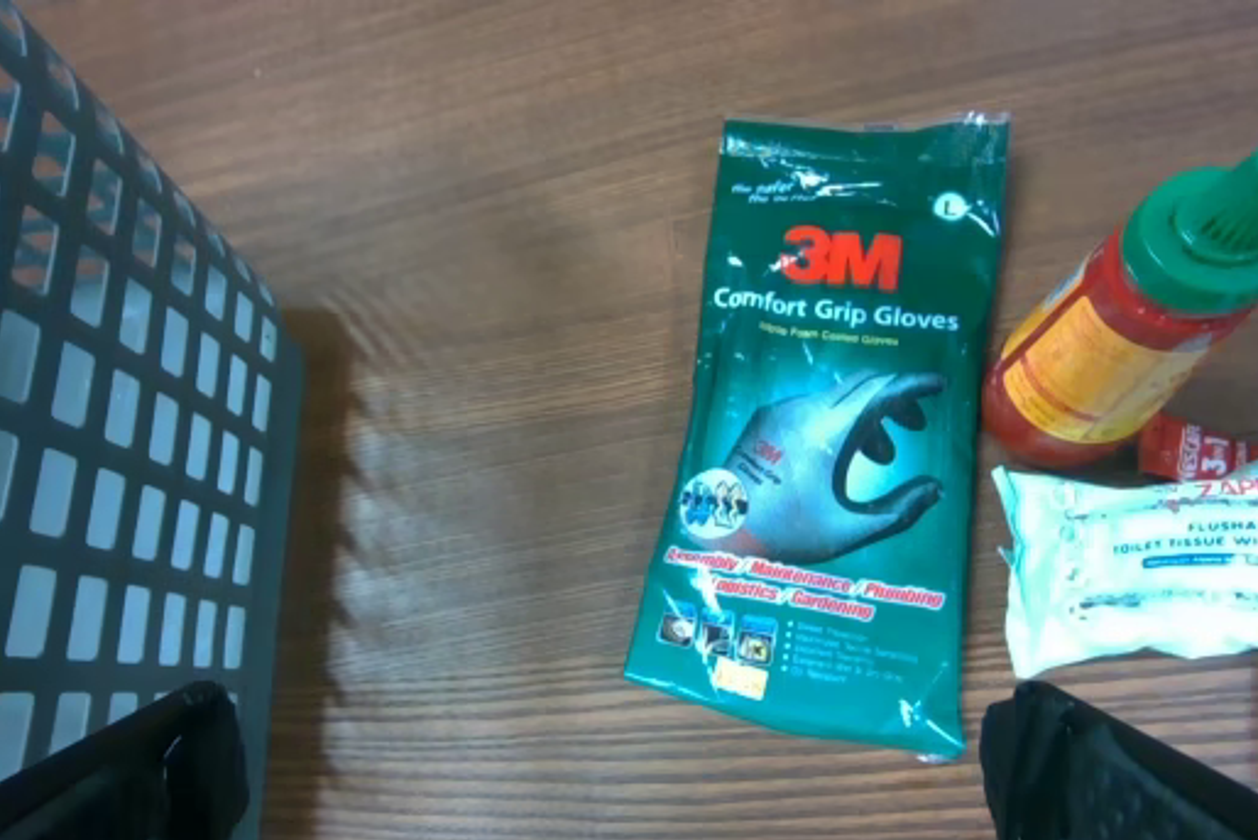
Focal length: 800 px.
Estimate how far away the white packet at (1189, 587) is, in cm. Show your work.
True size ≈ 6.7 cm
Edge pixels: (1182, 482), (1195, 658)
Apparent size = √((1195 − 1182)² + (658 − 482)²) = 176 px
Distance from the camera = focal length × true size / apparent size = 800 × 6.7 / 176 = 30.5 cm
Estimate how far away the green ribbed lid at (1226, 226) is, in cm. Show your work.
True size ≈ 3.8 cm
Edge pixels: (1205, 170), (1255, 303)
Apparent size = √((1255 − 1205)² + (303 − 170)²) = 142 px
Distance from the camera = focal length × true size / apparent size = 800 × 3.8 / 142 = 21.4 cm
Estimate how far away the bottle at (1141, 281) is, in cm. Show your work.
True size ≈ 4.5 cm
Edge pixels: (1103, 243), (1208, 348)
Apparent size = √((1208 − 1103)² + (348 − 243)²) = 148 px
Distance from the camera = focal length × true size / apparent size = 800 × 4.5 / 148 = 24.3 cm
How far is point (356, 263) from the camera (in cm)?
45.3
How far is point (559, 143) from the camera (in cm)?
45.3
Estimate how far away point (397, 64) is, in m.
0.49
